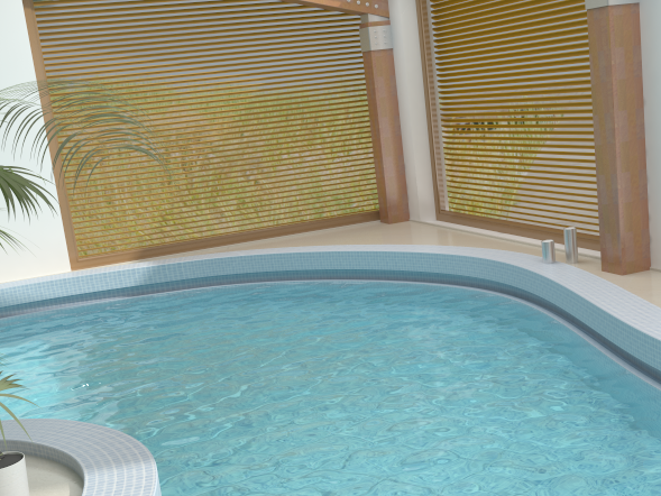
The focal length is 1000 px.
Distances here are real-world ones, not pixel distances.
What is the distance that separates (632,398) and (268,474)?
2292mm

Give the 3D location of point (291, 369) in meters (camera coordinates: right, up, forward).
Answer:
(-0.30, -0.94, 7.62)

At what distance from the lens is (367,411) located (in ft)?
21.1

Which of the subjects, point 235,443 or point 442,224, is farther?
point 442,224

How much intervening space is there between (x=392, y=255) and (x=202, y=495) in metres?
5.40

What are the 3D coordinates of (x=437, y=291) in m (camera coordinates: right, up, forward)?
(1.05, -0.43, 9.80)

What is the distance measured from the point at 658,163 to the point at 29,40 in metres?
7.29

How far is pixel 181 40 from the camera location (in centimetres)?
1262

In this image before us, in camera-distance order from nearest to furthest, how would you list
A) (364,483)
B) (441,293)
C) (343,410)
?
(364,483), (343,410), (441,293)

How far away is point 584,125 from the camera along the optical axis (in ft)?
32.2

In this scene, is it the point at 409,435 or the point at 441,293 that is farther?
the point at 441,293

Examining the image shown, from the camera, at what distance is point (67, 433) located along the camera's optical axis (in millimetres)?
5616

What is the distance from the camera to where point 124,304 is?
11.0 meters

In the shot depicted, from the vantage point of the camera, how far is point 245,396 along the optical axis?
7.06m

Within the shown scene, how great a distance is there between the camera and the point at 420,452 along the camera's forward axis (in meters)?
5.58

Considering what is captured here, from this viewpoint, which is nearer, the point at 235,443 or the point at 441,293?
the point at 235,443

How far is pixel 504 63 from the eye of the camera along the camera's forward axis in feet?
36.7

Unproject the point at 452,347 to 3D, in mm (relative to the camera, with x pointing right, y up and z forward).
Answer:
(954, -774, 7696)

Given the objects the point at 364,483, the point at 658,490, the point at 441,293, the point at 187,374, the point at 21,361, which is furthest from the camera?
the point at 441,293

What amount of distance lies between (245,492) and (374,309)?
4.18 m

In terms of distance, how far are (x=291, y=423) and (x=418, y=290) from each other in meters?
3.84

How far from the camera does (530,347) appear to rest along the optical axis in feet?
24.4

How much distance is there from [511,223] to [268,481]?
20.6 feet
